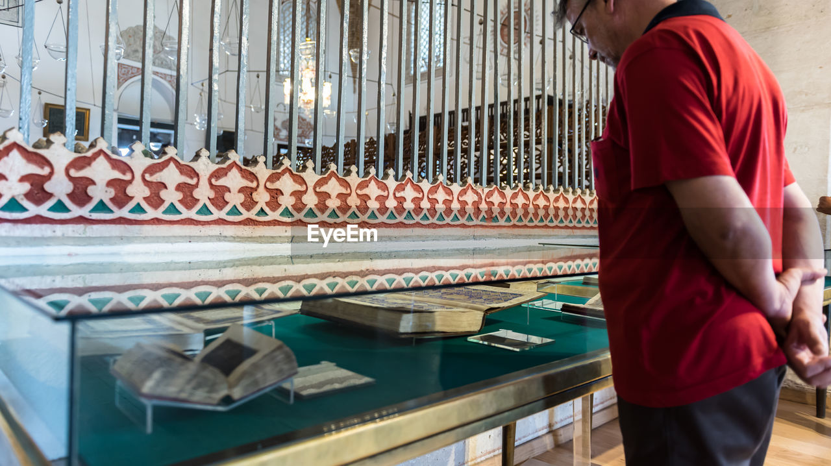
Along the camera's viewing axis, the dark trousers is 115.9cm out.
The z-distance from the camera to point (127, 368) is 90.2cm.
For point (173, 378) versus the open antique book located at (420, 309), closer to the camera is point (173, 378).
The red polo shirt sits 123.9cm from the camera.
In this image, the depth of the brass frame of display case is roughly 115.5cm.
